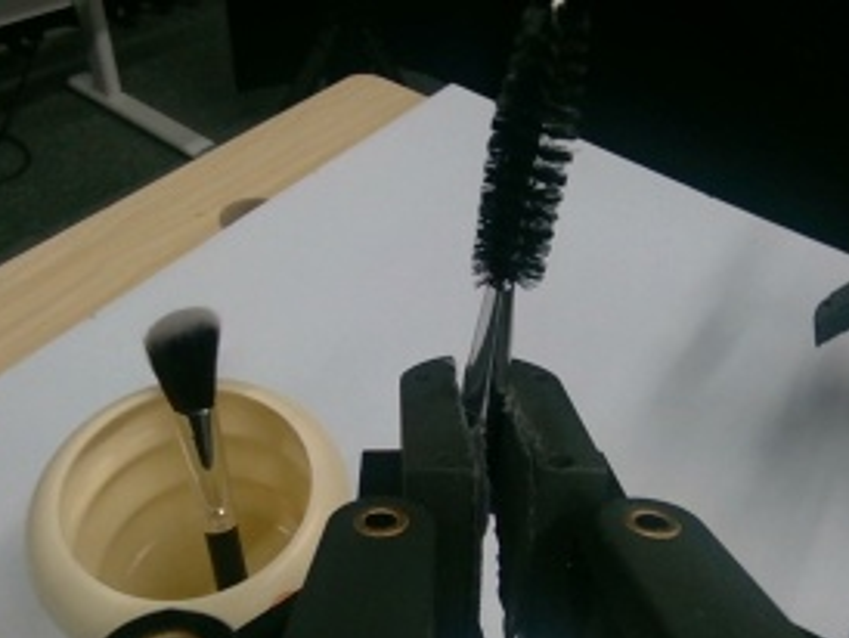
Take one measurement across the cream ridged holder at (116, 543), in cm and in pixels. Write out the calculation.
Actual size ≈ 9.6 cm
Edges: (28, 531), (344, 485)
Size in the image = √((344 - 28)² + (531 - 485)²) = 319 px
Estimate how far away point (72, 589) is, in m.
0.19
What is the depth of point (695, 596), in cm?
6.2
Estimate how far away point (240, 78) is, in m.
1.55
